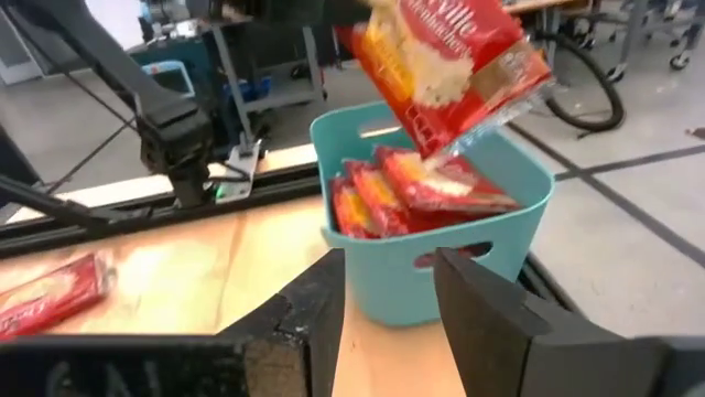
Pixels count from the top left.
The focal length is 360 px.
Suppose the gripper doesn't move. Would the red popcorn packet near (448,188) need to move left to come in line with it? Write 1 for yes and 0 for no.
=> 1
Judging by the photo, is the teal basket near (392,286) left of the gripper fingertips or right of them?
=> Right.
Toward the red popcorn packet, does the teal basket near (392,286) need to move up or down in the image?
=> Up.
